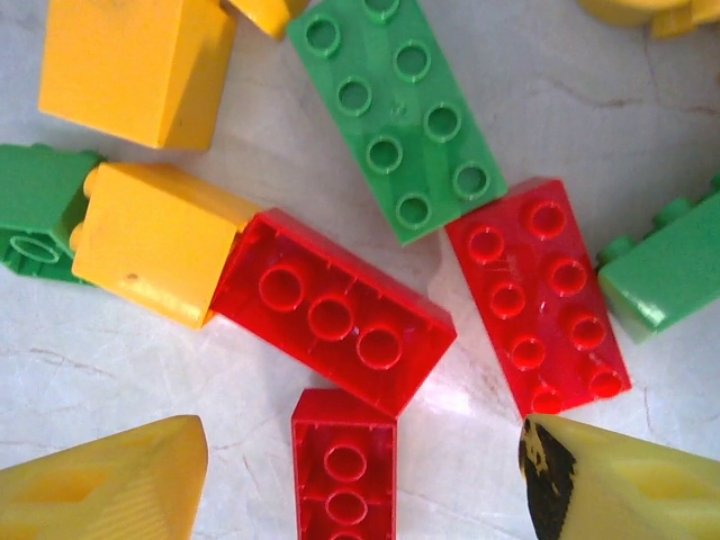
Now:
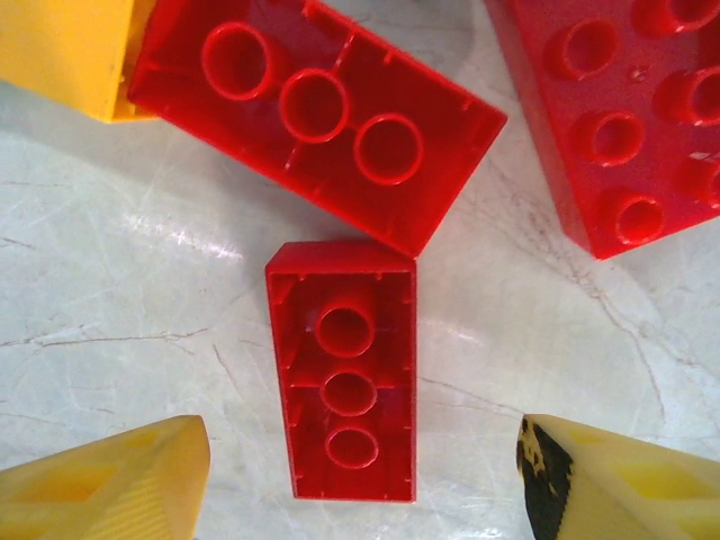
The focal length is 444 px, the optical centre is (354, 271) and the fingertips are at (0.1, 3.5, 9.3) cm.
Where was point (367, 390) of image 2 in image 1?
[360, 506]
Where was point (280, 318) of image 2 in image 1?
[299, 452]
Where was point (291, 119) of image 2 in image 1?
[315, 325]
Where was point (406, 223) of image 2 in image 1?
[390, 395]
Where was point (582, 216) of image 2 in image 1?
[511, 394]
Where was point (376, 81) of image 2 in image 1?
[371, 307]
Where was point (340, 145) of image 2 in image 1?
[347, 341]
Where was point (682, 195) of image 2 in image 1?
[575, 386]
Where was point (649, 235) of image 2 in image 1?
[554, 409]
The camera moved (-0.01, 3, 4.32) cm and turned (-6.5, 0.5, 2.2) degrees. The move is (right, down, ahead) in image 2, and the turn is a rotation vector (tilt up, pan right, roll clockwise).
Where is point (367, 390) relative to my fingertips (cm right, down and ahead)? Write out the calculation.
In image 1: (360, 506)
Lens distortion: small
Corrected for the turn = (360, 506) rotated by (6.5, -0.5, -2.2) degrees = (364, 445)
Shift in y = 445 - 390 = 55 px
Pixels from centre = 445 - 271 = 174 px
Depth = (focal length * move down - pixels from centre * move ahead) / shift = (444 * 3 - 174 * 4.32) / 55 = (1332 - 751.68) / 55 = 580.32 / 55 = 10.6 cm
Right of the camera = (x - centre x) * depth / focal length = (367 - 354) * 10.6 / 444 = 0.3 cm
Down from the camera = (y - centre y) * depth / focal length = (390 - 271) * 10.6 / 444 = 2.8 cm
From the fingertips = (right, down, depth) - fingertips = (0.3, 2.8, 10.6) - (0.1, 3.5, 9.3) = (0.2, -0.7, 1.3) cm
If I closed now, would that point be between the fingertips? maybe
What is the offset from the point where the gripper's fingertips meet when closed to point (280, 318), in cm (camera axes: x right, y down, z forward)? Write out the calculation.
In image 1: (299, 452)
Lens distortion: small
Corrected for the turn = (299, 452) rotated by (6.5, -0.5, -2.2) degrees = (303, 398)
Shift in y = 398 - 318 = 80 px
Pixels from centre = 398 - 271 = 127 px
Depth = (focal length * move down - pixels from centre * move ahead) / shift = (444 * 3 - 127 * 4.32) / 80 = (1332 - 548.64) / 80 = 783.36 / 80 = 9.8 cm
Right of the camera = (x - centre x) * depth / focal length = (280 - 354) * 9.8 / 444 = -1.6 cm
Down from the camera = (y - centre y) * depth / focal length = (318 - 271) * 9.8 / 444 = 1.0 cm
From the fingertips = (right, down, depth) - fingertips = (-1.6, 1.0, 9.8) - (0.1, 3.5, 9.3) = (-1.7, -2.5, 0.5) cm
If I closed now, would that point be between the fingertips? no
